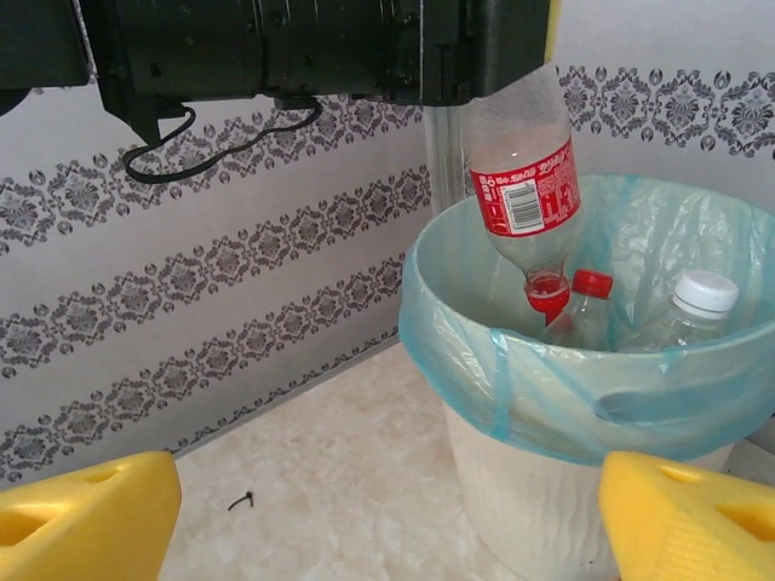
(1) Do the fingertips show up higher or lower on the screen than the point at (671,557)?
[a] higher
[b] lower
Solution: a
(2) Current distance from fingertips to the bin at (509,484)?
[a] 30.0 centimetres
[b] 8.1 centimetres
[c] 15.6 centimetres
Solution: a
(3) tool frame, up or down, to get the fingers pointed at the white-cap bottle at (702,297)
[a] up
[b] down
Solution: b
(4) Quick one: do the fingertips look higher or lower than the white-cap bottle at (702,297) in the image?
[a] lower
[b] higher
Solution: a
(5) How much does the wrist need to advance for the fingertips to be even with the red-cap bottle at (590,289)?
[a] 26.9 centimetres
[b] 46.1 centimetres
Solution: a
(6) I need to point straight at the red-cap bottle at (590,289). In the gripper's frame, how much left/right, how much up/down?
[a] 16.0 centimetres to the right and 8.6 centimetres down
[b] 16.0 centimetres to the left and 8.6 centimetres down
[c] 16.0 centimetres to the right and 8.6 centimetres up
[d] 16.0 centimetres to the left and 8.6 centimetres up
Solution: a
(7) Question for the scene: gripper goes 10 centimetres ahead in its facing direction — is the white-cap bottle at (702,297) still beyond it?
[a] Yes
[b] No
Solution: a
